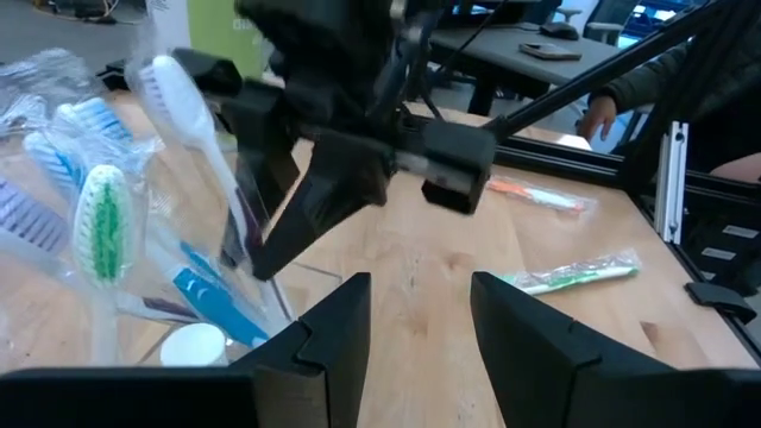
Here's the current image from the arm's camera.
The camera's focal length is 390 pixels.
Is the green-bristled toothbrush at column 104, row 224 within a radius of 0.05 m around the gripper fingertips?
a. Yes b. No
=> b.
